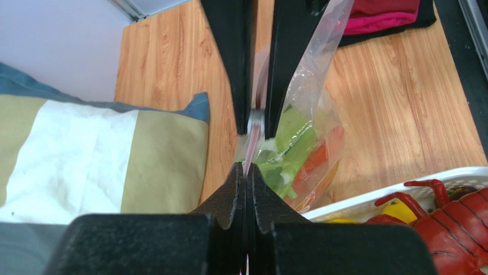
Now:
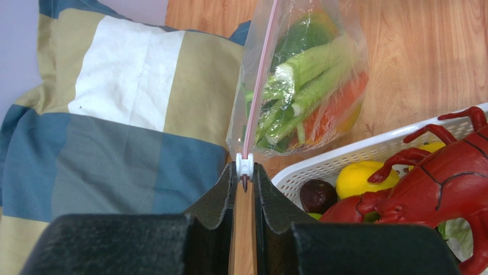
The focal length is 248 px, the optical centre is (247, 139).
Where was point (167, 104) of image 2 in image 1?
[121, 194]
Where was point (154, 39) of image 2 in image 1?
[105, 123]
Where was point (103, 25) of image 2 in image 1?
[44, 113]
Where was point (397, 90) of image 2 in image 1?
[350, 159]
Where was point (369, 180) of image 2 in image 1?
hidden
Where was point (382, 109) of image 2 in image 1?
[339, 178]
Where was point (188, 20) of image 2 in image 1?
[140, 89]
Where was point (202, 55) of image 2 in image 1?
[158, 136]
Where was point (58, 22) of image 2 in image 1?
out of view
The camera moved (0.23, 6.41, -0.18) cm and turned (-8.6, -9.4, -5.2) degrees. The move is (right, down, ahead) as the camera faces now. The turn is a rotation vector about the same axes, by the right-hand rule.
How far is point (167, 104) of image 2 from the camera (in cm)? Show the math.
Same point in image 1: (121, 194)
Lens distortion: small
Without the rotation = (121, 194) rotated by (8.6, 9.4, 5.2) degrees = (168, 145)
Shift in y = 145 − 104 = 41 px
Pixels from centre = 145 − 139 = 6 px
Depth = (focal length × move down − pixels from centre × move ahead) / shift = (248 × 6.41 − 6 × (-0.18)) / 41 = (1589.68 − (-1.08)) / 41 = 1590.76 / 41 = 38.8 cm
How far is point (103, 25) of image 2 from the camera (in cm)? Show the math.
Same point in image 1: (44, 113)
Lens distortion: small
Without the rotation = (44, 113) rotated by (8.6, 9.4, 5.2) degrees = (104, 64)
Shift in y = 64 − 25 = 39 px
Pixels from centre = 64 − 139 = -75 px
Depth = (focal length × move down − pixels from centre × move ahead) / shift = (248 × 6.41 − (-75) × (-0.18)) / 39 = (1589.68 − 13.5) / 39 = 1576.18 / 39 = 40.4 cm
